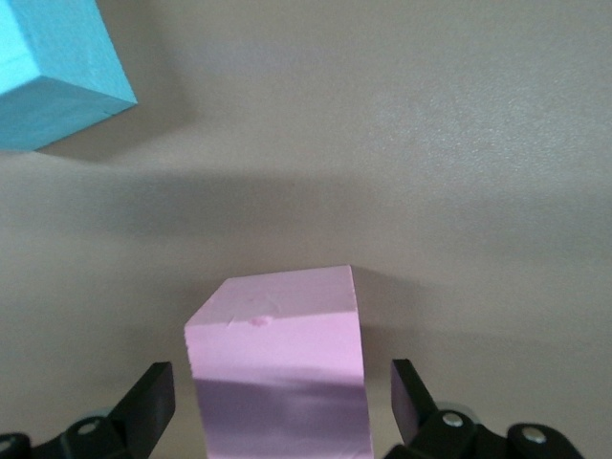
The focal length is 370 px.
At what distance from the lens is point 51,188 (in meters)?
0.18

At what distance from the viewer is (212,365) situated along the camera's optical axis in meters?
0.12

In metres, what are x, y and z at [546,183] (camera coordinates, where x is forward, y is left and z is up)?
(0.165, -0.107, 0.022)

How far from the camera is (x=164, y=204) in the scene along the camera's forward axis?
18.0 cm

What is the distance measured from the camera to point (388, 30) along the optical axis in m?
0.16

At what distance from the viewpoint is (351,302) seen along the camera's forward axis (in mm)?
127

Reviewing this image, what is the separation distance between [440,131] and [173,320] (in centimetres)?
15.9

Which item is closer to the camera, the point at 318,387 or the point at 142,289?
the point at 318,387

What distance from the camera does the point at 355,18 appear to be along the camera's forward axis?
160 mm

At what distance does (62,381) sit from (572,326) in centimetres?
26.4

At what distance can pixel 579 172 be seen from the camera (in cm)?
16.4

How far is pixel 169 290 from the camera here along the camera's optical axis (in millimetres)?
187

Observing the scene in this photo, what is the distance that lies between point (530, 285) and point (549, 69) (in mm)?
97

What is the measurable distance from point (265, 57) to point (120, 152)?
0.08 meters

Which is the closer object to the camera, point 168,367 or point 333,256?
point 168,367

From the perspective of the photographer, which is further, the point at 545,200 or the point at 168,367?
the point at 545,200

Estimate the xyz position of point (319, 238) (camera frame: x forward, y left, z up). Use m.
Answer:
(0.177, -0.005, -0.004)

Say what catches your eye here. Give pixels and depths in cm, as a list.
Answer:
- pink block (278, 382): 12.2 cm
